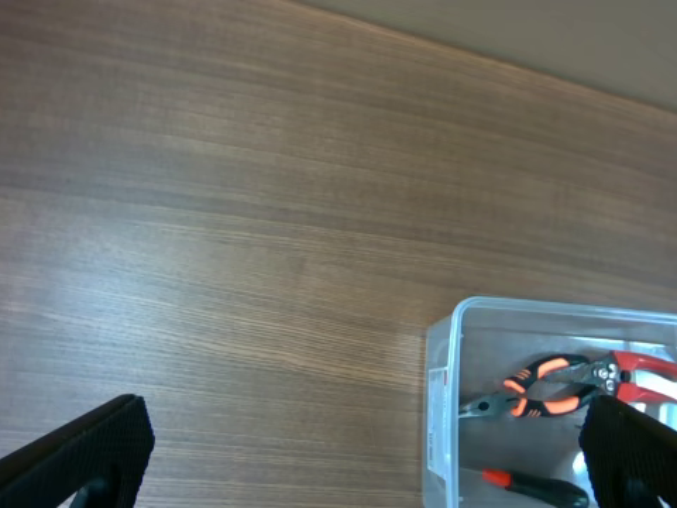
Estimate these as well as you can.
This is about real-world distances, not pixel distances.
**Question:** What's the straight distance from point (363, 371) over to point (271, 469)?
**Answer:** Estimated: 11.0 centimeters.

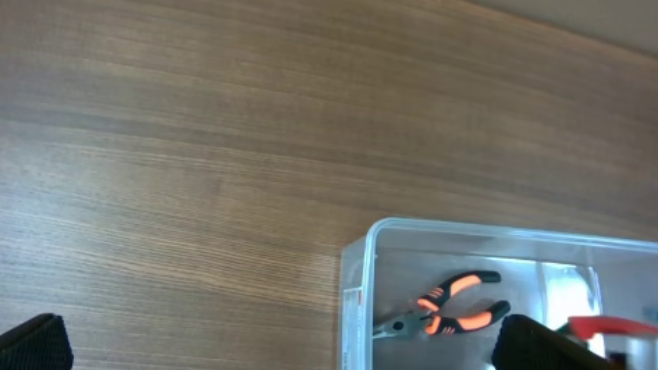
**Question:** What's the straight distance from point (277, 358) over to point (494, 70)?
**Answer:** Estimated: 39.8 centimeters.

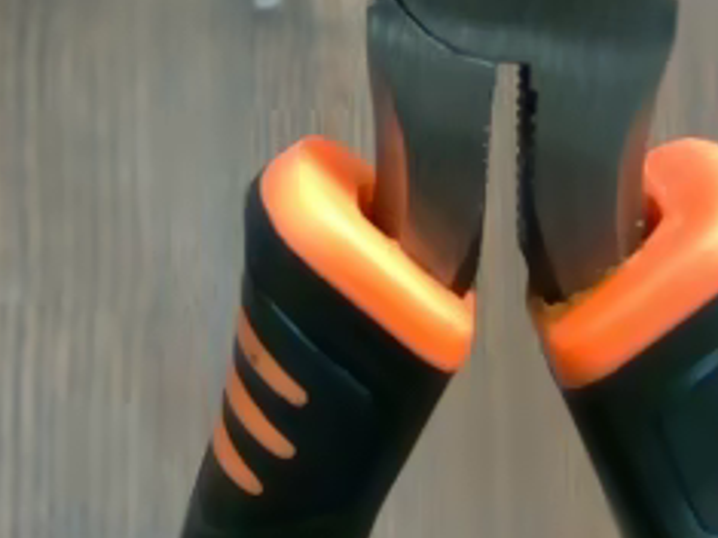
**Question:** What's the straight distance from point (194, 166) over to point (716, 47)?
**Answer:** Estimated: 11.4 centimeters.

